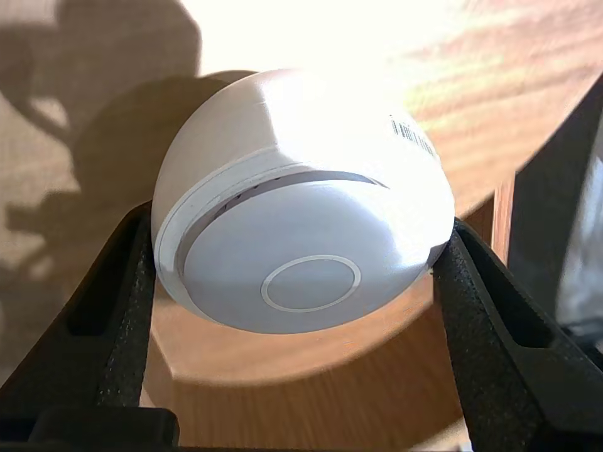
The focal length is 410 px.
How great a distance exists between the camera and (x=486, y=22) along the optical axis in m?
0.19

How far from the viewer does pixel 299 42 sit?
6.61 inches

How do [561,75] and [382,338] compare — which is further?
[382,338]

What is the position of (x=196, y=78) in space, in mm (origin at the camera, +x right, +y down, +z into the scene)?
(-43, -60, 166)

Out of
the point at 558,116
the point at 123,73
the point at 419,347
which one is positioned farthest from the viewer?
the point at 419,347

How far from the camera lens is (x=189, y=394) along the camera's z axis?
0.35 m

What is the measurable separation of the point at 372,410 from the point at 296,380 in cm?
7.6

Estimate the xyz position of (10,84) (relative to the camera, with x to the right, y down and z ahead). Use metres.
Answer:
(-0.112, -0.055, 0.150)

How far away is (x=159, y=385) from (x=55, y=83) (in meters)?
0.25

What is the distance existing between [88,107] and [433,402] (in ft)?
1.07

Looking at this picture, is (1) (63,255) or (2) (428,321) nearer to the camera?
(1) (63,255)

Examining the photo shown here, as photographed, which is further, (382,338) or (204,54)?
(382,338)

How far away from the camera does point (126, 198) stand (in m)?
0.18

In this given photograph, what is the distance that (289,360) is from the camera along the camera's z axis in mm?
385

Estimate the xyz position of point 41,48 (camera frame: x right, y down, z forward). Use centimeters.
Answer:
(-9.8, -6.8, 14.9)

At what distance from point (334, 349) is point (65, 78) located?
0.32 metres

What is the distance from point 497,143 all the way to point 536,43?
4.5 cm

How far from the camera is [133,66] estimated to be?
0.521 ft

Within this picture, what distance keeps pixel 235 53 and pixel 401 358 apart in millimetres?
316

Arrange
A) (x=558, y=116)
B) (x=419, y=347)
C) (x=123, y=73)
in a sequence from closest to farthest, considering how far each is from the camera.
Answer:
1. (x=123, y=73)
2. (x=558, y=116)
3. (x=419, y=347)

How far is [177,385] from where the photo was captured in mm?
353

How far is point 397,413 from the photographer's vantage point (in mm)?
347

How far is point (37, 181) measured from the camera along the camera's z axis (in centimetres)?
16.5
